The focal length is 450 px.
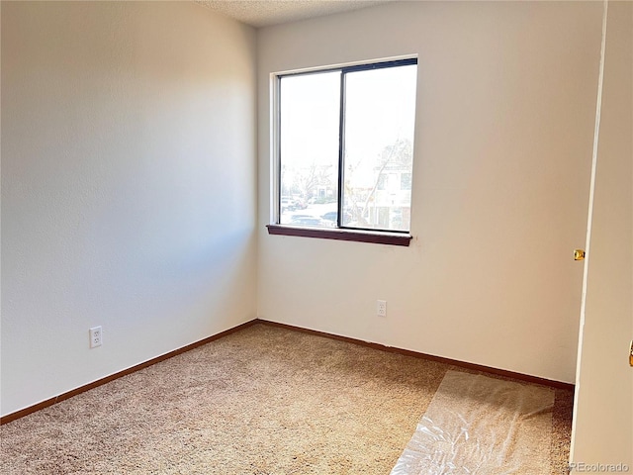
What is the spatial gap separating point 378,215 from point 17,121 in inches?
86.7

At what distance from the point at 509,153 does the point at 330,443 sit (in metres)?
1.90

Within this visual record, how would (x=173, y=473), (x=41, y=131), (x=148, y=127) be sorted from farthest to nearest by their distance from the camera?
1. (x=148, y=127)
2. (x=41, y=131)
3. (x=173, y=473)

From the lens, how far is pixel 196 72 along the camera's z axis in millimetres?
3039

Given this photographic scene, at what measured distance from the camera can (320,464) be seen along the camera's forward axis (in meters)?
1.92

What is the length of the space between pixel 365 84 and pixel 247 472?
2.53m

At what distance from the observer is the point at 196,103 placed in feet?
10.0

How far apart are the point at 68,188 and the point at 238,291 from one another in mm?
1588

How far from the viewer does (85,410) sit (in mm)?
2334

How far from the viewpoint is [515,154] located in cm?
264

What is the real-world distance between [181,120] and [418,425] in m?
2.34

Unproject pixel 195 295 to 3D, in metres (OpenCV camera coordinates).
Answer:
(-0.87, 0.42, 3.23)

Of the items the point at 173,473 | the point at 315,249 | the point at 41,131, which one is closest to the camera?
the point at 173,473

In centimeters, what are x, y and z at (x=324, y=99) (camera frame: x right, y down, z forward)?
(6, -104, 338)

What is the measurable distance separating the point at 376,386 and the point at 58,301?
1835 millimetres

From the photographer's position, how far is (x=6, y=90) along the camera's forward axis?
208cm

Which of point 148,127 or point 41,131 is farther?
point 148,127

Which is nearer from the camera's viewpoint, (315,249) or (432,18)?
(432,18)

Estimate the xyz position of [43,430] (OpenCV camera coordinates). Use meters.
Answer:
(-1.30, 0.92, 2.13)

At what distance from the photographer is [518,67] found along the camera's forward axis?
2.59 metres

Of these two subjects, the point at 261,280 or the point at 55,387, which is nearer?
the point at 55,387

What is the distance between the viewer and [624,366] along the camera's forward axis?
4.79 feet

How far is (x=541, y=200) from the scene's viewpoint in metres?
2.60
